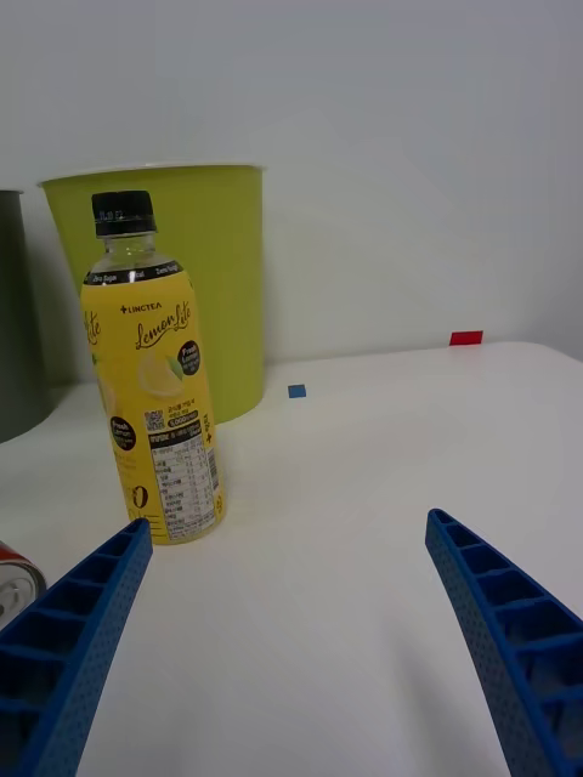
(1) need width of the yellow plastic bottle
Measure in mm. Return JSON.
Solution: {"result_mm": 59}
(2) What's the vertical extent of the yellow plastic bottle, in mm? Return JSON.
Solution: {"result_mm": 203}
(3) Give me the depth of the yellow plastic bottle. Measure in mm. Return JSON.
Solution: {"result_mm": 244}
